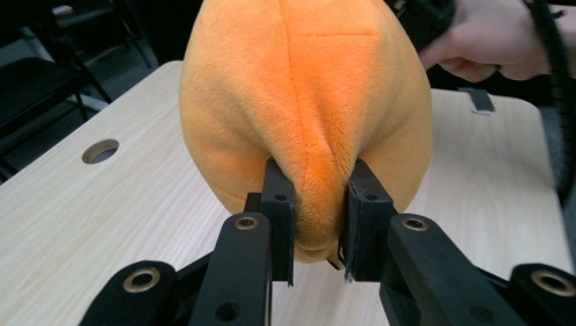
Depth to the spot at <49, 280>, please. I need it in cm. Round it. Reply in plain English.
Answer: From the lens, the spot at <49, 280> is about 27 cm away.
Check: the spot at <439, 137> nearer than 20 cm to camera?
Answer: Nope
Estimate the camera's range to the spot at <91, 198>. I need it in cm. Round it. Reply in plain English.
Answer: The picture puts the spot at <91, 198> at a depth of 34 cm.
